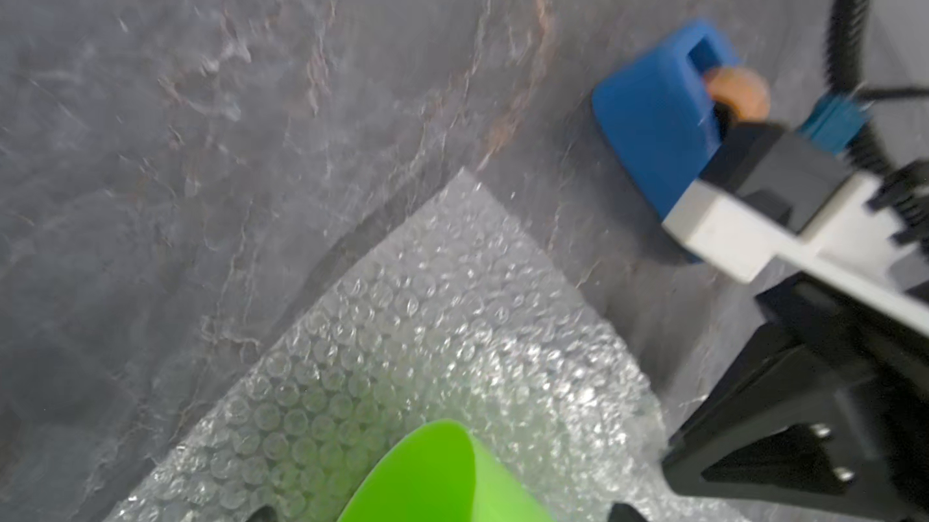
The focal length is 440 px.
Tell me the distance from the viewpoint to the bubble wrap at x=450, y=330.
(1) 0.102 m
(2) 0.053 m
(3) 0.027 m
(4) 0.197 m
4
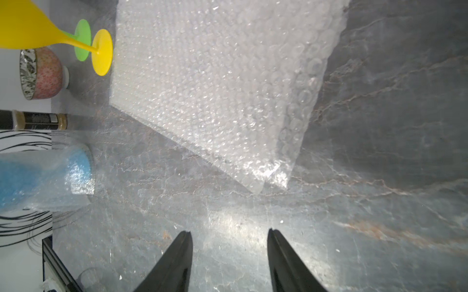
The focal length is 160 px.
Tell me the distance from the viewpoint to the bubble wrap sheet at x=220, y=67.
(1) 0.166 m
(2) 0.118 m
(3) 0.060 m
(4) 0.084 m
1
